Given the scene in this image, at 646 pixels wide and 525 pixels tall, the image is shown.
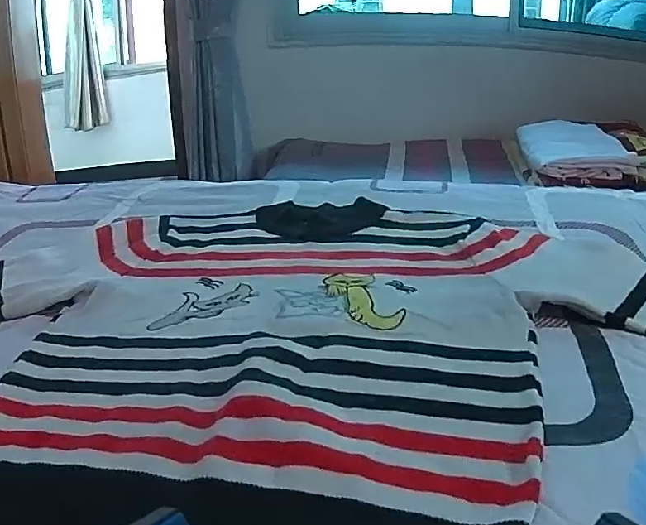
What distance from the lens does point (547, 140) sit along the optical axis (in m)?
1.726

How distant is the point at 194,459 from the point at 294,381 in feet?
0.323

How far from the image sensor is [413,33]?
2152mm

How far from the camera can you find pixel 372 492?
0.339 meters

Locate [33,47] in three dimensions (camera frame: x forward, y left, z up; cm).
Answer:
(240.4, 129.2, 99.2)

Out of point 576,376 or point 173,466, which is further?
point 576,376

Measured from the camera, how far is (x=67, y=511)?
13.20 inches

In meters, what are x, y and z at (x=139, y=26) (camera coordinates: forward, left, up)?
(3.707, 1.220, 1.574)

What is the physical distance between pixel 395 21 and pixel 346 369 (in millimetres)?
1967

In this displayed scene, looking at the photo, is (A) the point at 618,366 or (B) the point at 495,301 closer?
(A) the point at 618,366

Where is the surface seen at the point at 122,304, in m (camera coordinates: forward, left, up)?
(0.582, 0.197, -0.035)

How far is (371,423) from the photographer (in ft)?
1.302

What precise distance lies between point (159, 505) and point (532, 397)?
0.267 meters

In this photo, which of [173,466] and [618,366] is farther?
[618,366]

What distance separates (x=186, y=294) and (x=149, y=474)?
9.95 inches

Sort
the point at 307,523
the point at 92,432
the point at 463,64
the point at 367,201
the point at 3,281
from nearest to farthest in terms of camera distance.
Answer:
the point at 307,523
the point at 92,432
the point at 3,281
the point at 367,201
the point at 463,64

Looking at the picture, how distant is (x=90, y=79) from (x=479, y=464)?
3955 mm

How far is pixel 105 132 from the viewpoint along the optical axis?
384.4cm

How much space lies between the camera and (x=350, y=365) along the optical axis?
46.1 cm

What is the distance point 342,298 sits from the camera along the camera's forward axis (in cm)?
56.6

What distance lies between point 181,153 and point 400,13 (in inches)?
38.50

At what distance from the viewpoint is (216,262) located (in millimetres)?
658

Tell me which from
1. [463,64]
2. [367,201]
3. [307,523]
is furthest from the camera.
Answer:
[463,64]
